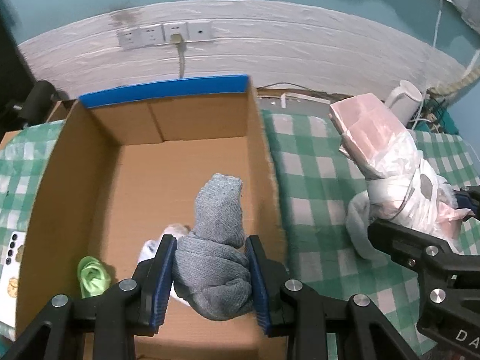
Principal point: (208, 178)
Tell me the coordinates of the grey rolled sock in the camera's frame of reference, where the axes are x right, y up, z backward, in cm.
(0.3, -3.0, -10.1)
